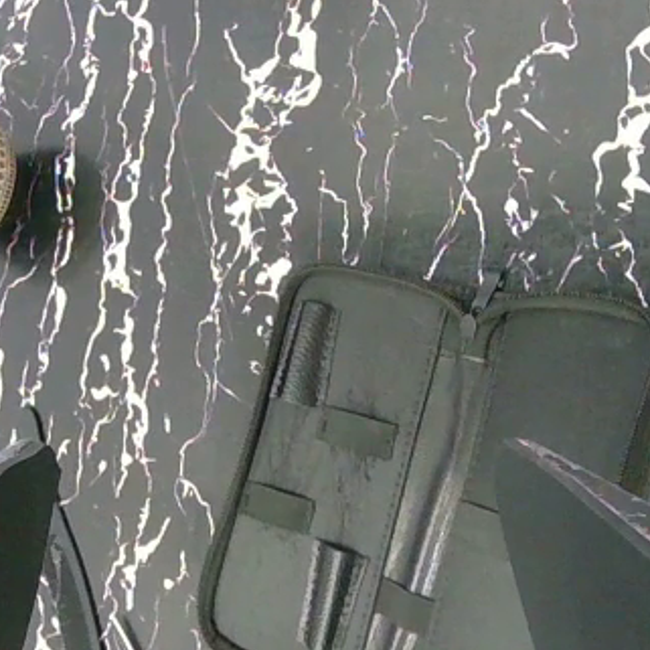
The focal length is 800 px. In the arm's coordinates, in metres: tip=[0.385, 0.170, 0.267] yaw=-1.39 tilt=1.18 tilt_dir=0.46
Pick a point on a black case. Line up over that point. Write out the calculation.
Black case: pixel (357, 592)
Where the gripper would land: (583, 501)
Error right in the image: about -0.109 m
Error up in the image: about -0.042 m
Image right, in the arm's axes = (cos(yaw), sin(yaw)) = (cos(-1.39), sin(-1.39)) = (0.180, -0.984)
Image up, in the arm's axes = (-sin(yaw), cos(yaw)) = (0.984, 0.180)
Move = error right * image right + error up * image up = -0.109 * (0.180, -0.984) + (-0.042) * (0.984, 0.180) = (-0.061, 0.100) m
New position = tip + move = (0.385, 0.170) + (-0.061, 0.100) = (0.324, 0.270) m
Distance to move = sqrt((-0.061)^2 + 0.100^2) = 0.117 m
Lined up before the move (within 0.02 m)? 0.117 >= 0.02, so no
